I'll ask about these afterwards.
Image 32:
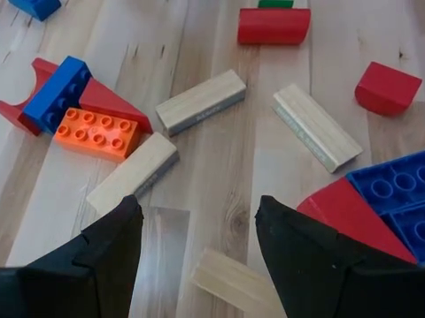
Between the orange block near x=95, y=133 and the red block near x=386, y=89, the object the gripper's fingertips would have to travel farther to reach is the red block.
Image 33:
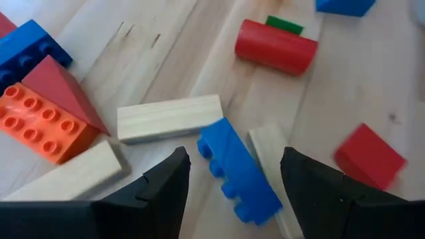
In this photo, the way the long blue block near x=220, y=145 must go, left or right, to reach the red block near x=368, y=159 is right.
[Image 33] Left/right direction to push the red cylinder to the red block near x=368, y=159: right.
